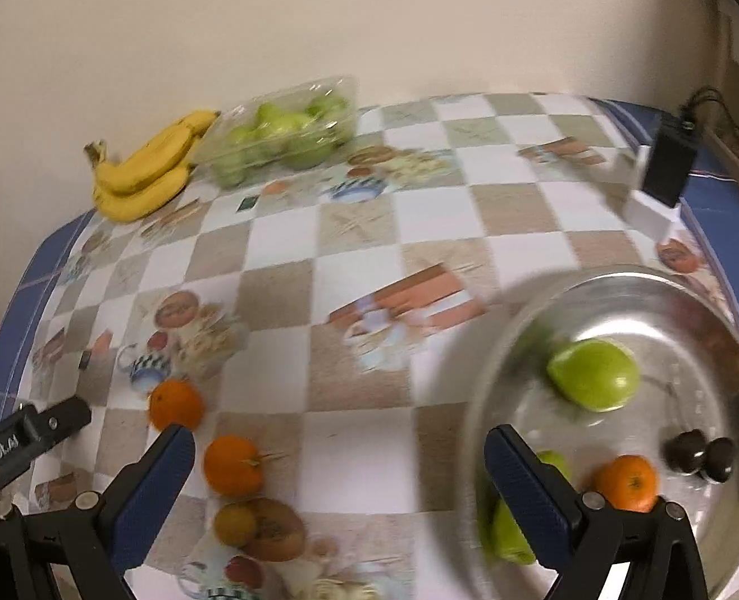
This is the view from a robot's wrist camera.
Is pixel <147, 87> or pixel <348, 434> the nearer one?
Pixel <348, 434> is closest.
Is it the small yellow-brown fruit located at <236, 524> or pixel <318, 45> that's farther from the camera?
Pixel <318, 45>.
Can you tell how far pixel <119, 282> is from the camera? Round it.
That's 12 inches.
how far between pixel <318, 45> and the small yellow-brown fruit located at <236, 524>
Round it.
About 19 inches.
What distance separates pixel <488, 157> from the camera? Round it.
Pixel <488, 157> sits about 12 inches away.
